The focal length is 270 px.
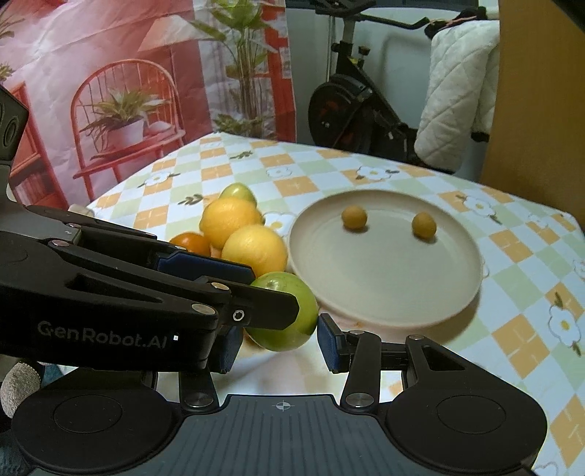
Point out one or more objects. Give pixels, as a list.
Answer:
- table (519,278)

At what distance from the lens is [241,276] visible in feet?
0.511

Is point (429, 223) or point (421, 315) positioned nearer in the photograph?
point (421, 315)

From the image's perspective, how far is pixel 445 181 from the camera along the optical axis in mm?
383

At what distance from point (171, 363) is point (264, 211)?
0.973ft

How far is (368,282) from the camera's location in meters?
0.238

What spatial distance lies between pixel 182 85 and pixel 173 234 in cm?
79.0

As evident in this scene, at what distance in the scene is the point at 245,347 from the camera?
20.4 centimetres

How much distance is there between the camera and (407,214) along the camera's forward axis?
0.300 m

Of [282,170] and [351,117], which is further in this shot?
[351,117]

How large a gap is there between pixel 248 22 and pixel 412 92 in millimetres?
825

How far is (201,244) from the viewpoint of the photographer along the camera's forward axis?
256mm

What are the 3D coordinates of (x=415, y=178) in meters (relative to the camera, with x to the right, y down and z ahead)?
(0.217, -0.126, 0.391)

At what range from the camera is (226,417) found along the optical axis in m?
0.051

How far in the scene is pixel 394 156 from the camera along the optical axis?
1037mm

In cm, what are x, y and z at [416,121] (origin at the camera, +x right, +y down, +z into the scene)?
(67.0, -66.7, 110.7)

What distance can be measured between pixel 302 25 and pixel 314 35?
95mm

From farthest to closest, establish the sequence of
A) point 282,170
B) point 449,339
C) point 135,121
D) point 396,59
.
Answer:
point 396,59
point 135,121
point 282,170
point 449,339
